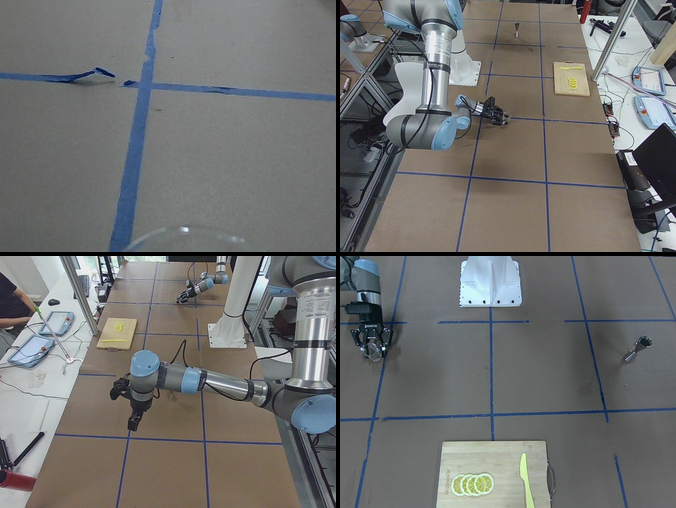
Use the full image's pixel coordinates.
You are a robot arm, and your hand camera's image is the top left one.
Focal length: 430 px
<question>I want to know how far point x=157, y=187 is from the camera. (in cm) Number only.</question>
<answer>24.9</answer>
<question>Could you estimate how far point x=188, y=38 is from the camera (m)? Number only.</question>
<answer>0.445</answer>
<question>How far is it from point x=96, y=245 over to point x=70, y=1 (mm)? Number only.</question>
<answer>382</answer>
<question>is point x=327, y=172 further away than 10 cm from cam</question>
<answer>Yes.</answer>
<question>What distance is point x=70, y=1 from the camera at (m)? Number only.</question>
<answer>0.519</answer>
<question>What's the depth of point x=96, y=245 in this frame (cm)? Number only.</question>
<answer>21.1</answer>
